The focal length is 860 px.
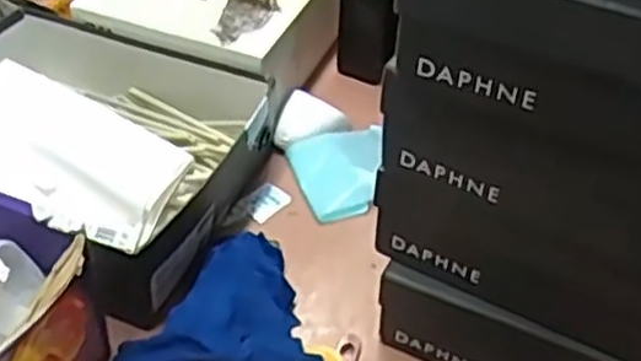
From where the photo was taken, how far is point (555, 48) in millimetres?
452

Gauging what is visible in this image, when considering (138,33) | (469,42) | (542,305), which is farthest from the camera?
(138,33)

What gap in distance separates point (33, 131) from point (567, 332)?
0.518m

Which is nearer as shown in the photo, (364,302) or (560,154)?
(560,154)

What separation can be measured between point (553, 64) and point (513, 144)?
71 millimetres

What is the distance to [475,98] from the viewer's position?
1.668ft

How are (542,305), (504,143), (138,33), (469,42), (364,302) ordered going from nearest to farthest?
(469,42), (504,143), (542,305), (364,302), (138,33)

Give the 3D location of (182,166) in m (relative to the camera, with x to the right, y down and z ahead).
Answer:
(-0.129, -0.013, 0.800)

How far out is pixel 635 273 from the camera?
1.784 ft

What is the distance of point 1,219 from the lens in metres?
0.632

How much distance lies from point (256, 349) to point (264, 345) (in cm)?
1.2

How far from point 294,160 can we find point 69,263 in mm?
317

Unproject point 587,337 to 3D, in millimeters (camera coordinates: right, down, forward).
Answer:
(188, 110, 608)

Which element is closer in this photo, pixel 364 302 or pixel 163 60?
pixel 364 302

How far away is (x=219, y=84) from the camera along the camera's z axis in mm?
856

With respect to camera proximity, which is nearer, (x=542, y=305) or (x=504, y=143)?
(x=504, y=143)

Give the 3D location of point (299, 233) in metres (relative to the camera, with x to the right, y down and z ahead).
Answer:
(-0.020, 0.050, 0.807)

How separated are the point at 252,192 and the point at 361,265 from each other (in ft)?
0.445

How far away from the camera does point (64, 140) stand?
32.19 inches

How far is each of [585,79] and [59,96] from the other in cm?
54.9

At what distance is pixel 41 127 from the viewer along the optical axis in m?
0.822

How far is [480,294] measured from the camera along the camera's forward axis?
0.639 metres

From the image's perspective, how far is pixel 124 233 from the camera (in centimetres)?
78.0
